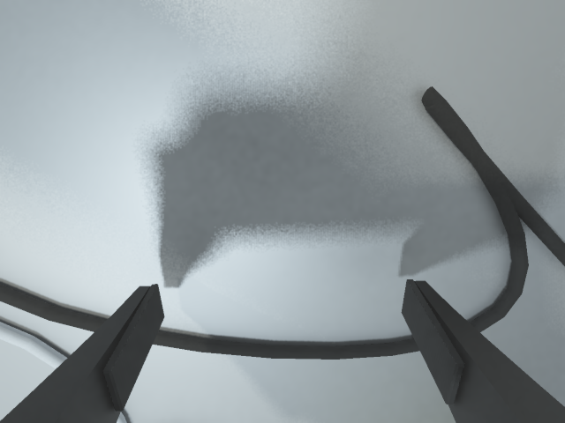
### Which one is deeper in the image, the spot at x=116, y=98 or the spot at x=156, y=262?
The spot at x=156, y=262

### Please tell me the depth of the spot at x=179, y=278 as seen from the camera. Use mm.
129 mm

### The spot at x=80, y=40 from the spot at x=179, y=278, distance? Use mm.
83 mm

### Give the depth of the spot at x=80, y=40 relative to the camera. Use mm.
97 mm

